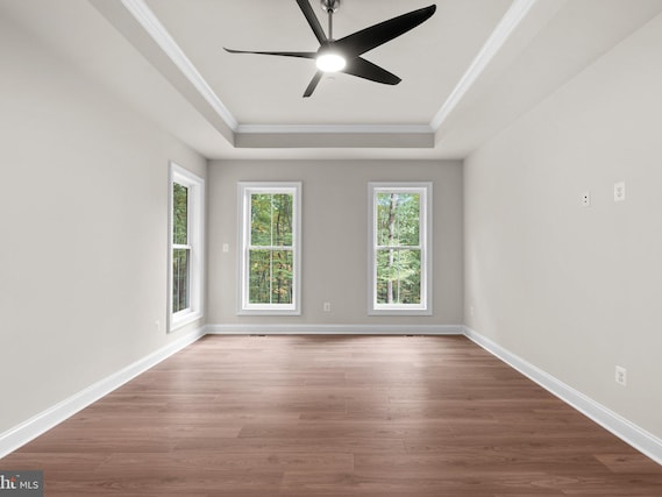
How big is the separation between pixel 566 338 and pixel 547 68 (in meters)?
2.02

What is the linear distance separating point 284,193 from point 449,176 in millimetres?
2348

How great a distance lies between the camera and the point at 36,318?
8.44 feet

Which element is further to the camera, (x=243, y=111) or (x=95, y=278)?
(x=243, y=111)

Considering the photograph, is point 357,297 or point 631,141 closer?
point 631,141

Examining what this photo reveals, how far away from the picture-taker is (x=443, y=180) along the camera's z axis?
5.75 m

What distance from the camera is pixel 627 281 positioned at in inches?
98.5

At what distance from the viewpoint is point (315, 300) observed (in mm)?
5780

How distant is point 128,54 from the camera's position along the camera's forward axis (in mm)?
2737

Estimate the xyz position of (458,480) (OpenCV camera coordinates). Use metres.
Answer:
(0.64, 1.16, 2.05)

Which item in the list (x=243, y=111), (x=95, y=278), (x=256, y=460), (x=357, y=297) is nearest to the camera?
(x=256, y=460)

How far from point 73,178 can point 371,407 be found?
2.69 m

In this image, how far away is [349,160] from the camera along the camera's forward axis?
5.71 meters

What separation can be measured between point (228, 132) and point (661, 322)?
436cm

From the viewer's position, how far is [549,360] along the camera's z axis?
11.2ft

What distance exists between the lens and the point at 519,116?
3921 mm

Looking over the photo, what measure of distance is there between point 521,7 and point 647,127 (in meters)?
1.02

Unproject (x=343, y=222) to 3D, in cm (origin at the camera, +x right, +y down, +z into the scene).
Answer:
(18, -36, 575)

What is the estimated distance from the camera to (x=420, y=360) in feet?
14.3

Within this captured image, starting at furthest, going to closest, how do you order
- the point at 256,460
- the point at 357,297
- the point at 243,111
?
the point at 357,297, the point at 243,111, the point at 256,460

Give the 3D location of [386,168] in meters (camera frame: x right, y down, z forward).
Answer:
(0.79, -1.13, 5.75)

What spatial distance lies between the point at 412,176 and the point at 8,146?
454 cm

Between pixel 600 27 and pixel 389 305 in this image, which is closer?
pixel 600 27
